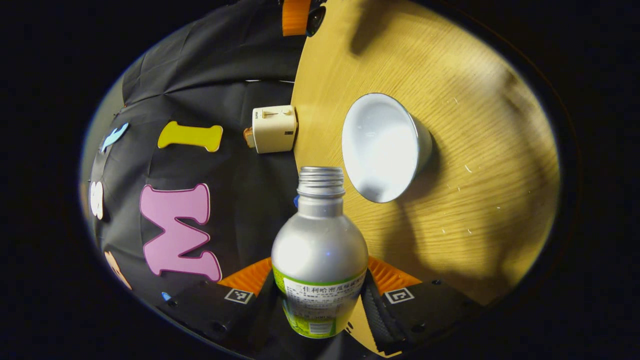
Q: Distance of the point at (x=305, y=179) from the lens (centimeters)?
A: 9.0 cm
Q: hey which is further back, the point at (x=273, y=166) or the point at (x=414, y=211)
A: the point at (x=273, y=166)
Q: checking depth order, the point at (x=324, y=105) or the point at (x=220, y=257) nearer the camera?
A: the point at (x=324, y=105)
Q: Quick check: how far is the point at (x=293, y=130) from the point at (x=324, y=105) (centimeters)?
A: 23.2 cm
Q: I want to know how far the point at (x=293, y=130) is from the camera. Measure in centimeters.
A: 49.3 cm
